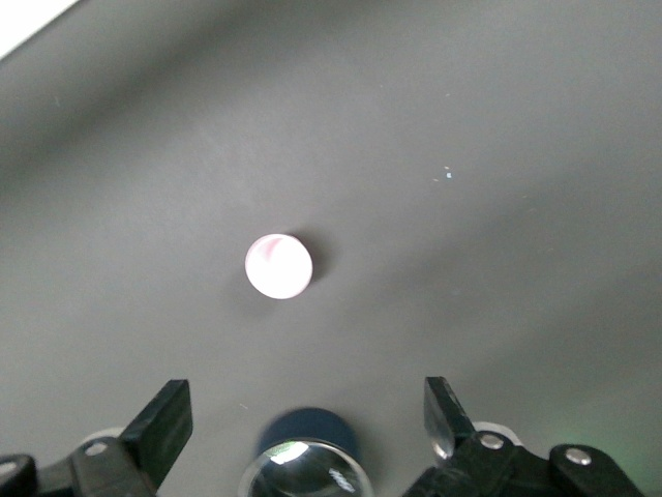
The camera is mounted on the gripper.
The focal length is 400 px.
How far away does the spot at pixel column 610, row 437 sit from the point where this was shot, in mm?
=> 625 millimeters
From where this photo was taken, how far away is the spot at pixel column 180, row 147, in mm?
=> 530 millimeters
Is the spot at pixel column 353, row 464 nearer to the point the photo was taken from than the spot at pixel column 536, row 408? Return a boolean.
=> true
